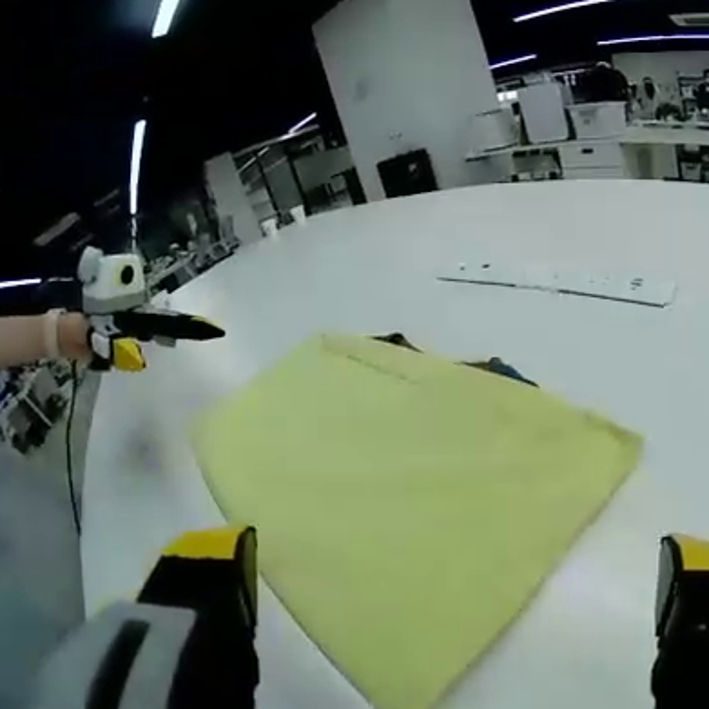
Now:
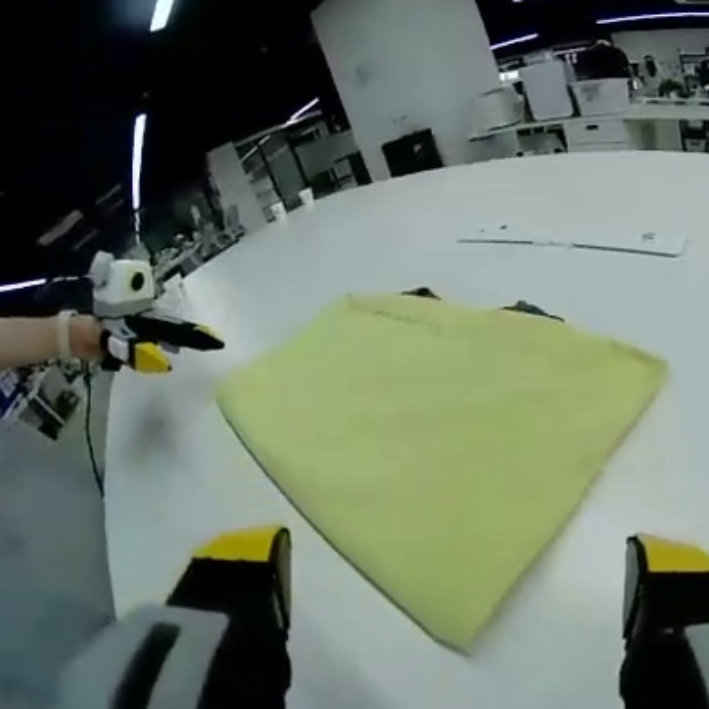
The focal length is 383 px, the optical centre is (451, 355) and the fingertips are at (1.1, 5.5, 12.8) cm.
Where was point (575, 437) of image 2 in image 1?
[538, 520]
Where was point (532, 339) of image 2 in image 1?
[504, 404]
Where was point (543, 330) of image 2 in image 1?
[516, 395]
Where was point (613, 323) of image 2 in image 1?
[592, 383]
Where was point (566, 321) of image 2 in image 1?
[540, 387]
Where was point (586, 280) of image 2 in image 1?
[569, 331]
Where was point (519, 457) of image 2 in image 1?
[479, 537]
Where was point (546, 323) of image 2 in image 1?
[520, 387]
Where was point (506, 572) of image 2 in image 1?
[463, 651]
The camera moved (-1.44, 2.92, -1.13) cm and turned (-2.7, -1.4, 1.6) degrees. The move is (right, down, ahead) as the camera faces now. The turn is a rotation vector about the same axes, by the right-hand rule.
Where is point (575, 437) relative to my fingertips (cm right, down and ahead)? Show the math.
Match in image 1: (538, 520)
Lens distortion: too large to triangulate
Depth by eye: about 18.6 cm
Right of the camera: about 6.4 cm
Down from the camera: about 4.2 cm
From the fingertips = (right, down, depth) - fingertips = (6.4, 4.2, 18.6) - (1.1, 5.5, 12.8) = (5.3, -1.3, 5.8) cm
If I closed now, would that point be between the fingertips? no
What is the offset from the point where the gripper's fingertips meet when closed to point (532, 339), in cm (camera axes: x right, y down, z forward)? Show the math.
Match in image 1: (504, 404)
Lens distortion: small
Without the rotation = (504, 404) rotated by (2.7, 1.4, -1.6) degrees = (514, 384)
Disparity in y = 384 - 339 = 45 px
Pixels from centre = 384 - 355 = 29 px
Depth = (focal length * move down - pixels from centre * move ahead) / disparity = (383 * 2.92 - 29 * (-1.13)) / 45 = (1118.36 - (-32.77)) / 45 = 1151.13 / 45 = 25.6 cm
Right of the camera = (x - centre x) * depth / focal length = (532 - 451) * 25.6 / 383 = 5.4 cm
Down from the camera = (y - centre y) * depth / focal length = (339 - 355) * 25.6 / 383 = -1.1 cm
From the fingertips = (right, down, depth) - fingertips = (5.4, -1.1, 25.6) - (1.1, 5.5, 12.8) = (4.3, -6.6, 12.8) cm
If I closed now, would that point be between the fingertips? no
